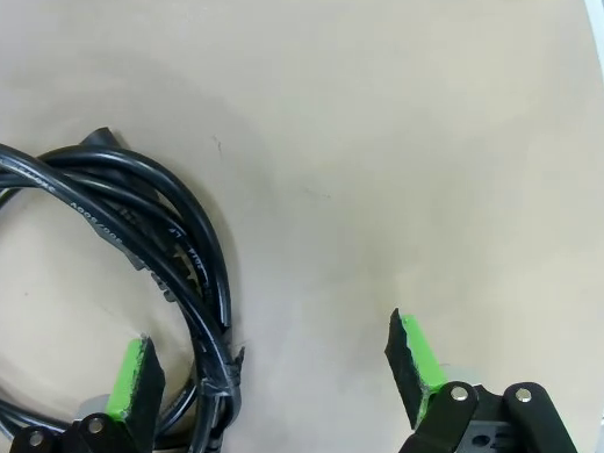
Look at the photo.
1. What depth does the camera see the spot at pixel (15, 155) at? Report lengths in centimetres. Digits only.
9.9
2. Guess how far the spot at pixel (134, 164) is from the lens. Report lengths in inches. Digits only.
4.7
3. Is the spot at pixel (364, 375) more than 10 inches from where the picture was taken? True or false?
false
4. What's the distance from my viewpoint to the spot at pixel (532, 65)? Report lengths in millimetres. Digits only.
135
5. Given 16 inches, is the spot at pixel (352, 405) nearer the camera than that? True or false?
true
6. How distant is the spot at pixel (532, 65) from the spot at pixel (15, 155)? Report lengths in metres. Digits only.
0.176
